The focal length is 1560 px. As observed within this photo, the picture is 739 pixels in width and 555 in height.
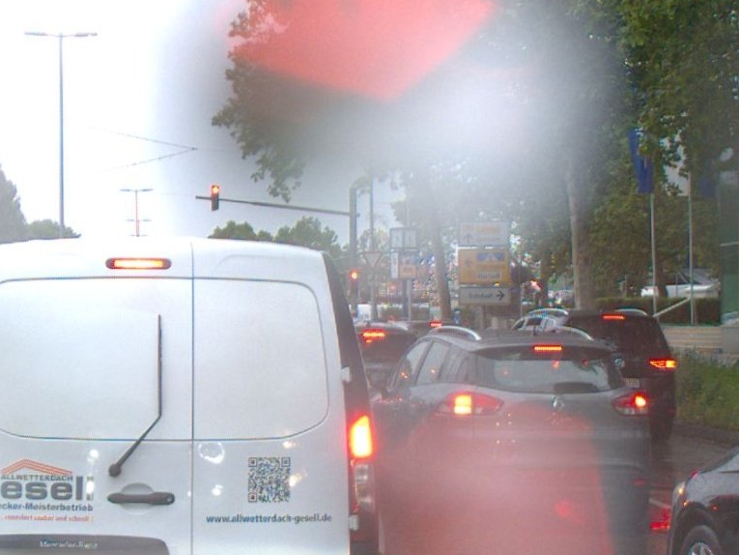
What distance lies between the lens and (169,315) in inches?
214

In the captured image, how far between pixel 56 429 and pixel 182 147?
1042mm

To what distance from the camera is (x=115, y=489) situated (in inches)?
211

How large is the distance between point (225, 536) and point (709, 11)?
20705 mm

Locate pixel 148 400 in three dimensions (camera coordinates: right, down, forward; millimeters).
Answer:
(-780, 415, 5450)

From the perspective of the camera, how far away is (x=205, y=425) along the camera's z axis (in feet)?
17.8

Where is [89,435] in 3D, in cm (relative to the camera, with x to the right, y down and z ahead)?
(-98, 53, 537)

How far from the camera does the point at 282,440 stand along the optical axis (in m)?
5.49

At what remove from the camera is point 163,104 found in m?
5.49

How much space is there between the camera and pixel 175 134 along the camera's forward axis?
547 centimetres

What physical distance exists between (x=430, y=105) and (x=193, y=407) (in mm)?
31160

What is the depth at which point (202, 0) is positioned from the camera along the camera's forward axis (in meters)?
5.53

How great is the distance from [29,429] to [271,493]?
88 cm

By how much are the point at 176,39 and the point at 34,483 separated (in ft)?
5.14

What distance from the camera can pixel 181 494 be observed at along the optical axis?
539cm

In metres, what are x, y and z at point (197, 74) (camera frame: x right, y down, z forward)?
(-0.61, -0.68, 5.46)

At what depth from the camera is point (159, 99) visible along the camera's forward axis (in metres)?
5.38

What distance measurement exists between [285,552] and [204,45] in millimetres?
1708
